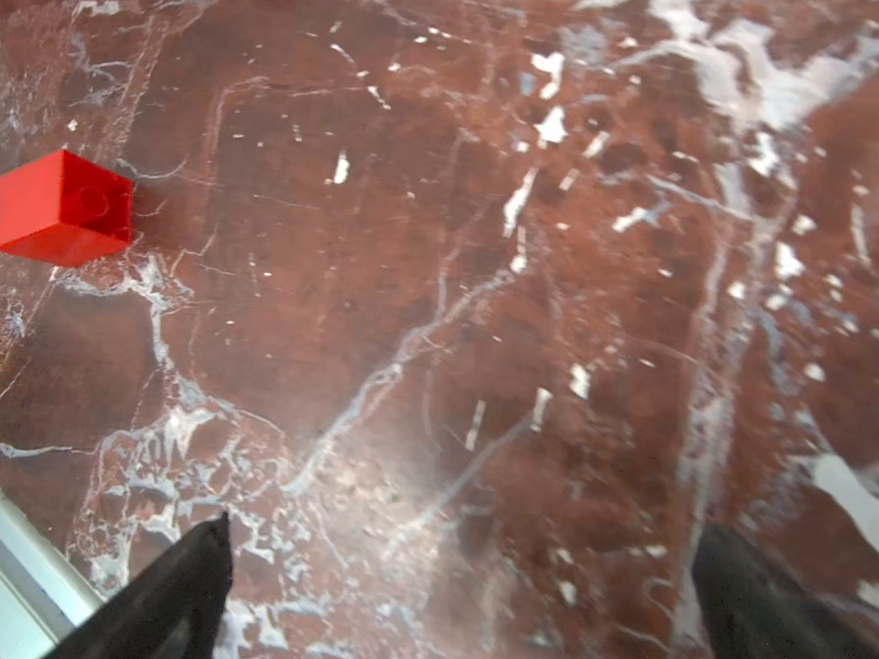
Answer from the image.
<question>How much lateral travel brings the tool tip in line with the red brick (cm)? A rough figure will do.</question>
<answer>left 15</answer>
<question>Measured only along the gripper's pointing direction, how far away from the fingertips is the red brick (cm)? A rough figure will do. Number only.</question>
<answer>12</answer>
